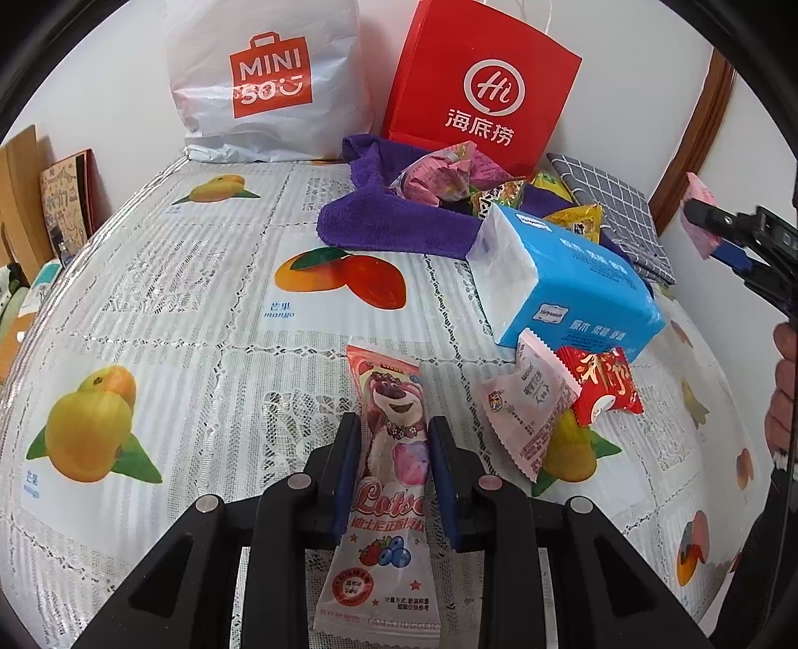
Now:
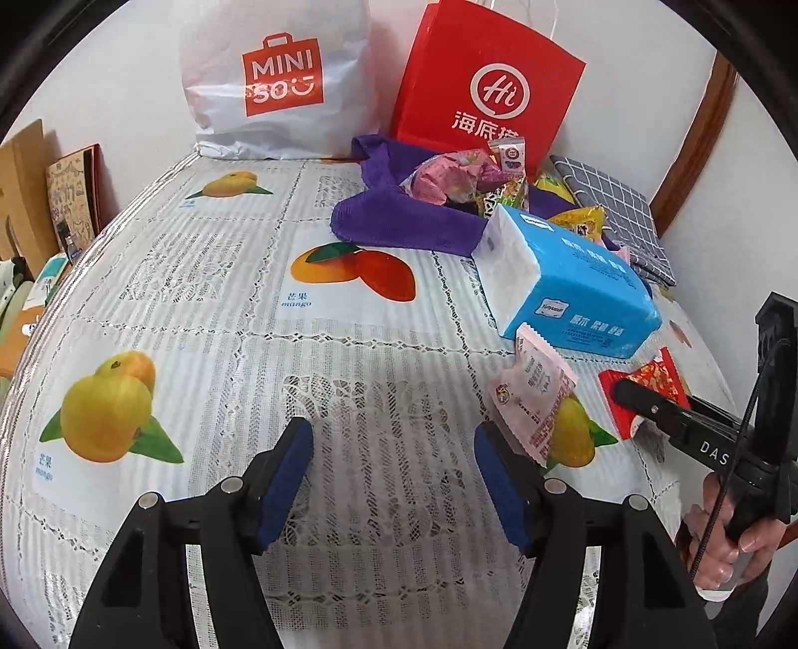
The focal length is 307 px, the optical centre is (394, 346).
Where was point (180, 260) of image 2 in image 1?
[163, 269]
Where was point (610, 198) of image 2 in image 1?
[608, 196]
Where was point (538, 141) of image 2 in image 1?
[534, 139]
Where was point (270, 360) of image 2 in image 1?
[250, 375]
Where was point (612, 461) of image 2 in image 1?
[614, 472]
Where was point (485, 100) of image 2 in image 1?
[479, 97]
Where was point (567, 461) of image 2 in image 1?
[566, 475]
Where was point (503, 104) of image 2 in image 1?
[498, 101]
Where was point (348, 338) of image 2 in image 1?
[333, 351]
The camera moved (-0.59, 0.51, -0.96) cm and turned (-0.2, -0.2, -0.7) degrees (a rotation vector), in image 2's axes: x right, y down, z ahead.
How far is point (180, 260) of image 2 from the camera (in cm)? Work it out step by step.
Match in image 1: (163, 269)
Lens distortion: too large to triangulate
Depth by eye ≈ 16.5 cm
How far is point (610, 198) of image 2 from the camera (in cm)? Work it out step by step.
Match in image 1: (608, 196)
Lens distortion: too large to triangulate
Depth by eye ≈ 44.5 cm
